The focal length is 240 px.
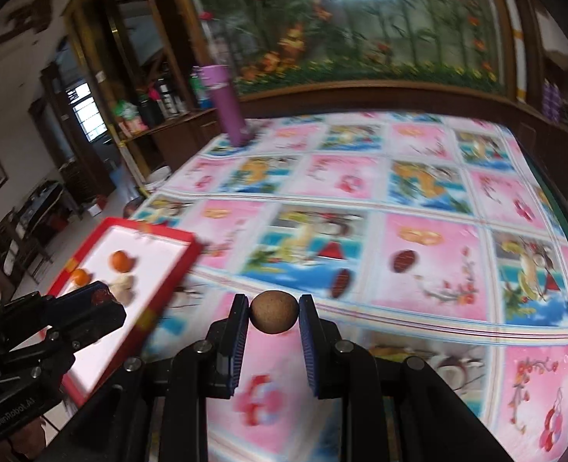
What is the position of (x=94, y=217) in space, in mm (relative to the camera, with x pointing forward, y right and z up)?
(2426, -2511, 212)

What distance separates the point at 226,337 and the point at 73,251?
3039 mm

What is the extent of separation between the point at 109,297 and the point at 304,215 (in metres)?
0.234

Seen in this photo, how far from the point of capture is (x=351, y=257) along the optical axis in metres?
0.234

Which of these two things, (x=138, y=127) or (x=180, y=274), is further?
(x=138, y=127)

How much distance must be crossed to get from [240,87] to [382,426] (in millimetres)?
1553

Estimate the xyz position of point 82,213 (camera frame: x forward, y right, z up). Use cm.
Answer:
(272.3, -312.3, 30.7)

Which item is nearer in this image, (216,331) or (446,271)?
(216,331)

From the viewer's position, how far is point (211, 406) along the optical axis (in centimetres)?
14.7

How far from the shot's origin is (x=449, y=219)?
234 mm

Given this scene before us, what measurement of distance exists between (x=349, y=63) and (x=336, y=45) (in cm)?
12.6

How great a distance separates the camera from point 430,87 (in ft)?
2.710

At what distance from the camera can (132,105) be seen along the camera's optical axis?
4.719 feet

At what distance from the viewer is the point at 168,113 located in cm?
148.6

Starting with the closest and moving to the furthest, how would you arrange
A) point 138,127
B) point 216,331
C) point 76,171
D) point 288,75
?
1. point 216,331
2. point 288,75
3. point 138,127
4. point 76,171

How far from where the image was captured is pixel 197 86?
1.212 m

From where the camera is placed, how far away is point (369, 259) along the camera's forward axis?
0.741 ft

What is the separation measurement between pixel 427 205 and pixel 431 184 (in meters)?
0.052

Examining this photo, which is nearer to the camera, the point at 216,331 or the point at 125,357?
the point at 216,331

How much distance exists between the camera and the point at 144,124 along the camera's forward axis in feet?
4.615

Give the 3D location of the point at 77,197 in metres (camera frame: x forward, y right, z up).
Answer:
(2.850, -3.429, 0.601)

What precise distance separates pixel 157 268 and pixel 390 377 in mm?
297

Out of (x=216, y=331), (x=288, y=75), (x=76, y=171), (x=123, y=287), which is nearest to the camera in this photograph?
(x=216, y=331)
